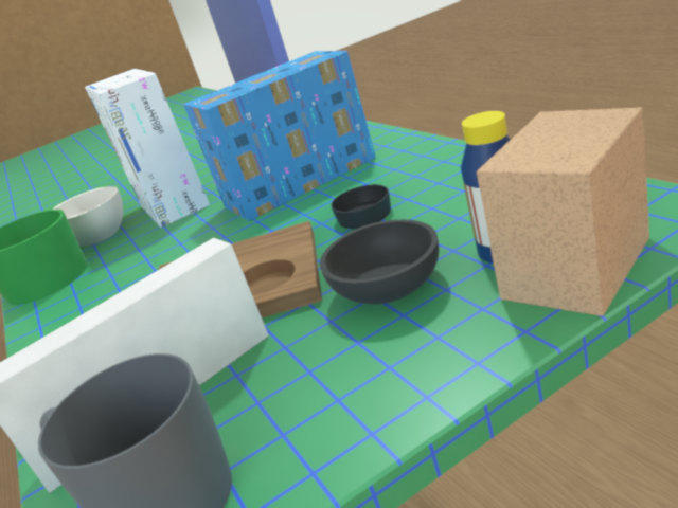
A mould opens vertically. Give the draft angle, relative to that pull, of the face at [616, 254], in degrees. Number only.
0

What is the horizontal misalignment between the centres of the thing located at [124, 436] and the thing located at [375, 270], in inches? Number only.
8.7

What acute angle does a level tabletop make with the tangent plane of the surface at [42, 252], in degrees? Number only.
86

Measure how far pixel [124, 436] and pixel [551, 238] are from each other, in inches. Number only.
11.1

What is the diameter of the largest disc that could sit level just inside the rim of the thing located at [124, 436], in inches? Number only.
3.1

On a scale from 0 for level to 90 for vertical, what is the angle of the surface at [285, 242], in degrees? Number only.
0

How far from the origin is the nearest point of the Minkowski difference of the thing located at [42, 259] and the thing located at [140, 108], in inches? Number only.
3.5

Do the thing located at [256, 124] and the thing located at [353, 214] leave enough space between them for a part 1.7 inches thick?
Yes.

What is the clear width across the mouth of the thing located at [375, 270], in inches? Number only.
3.3

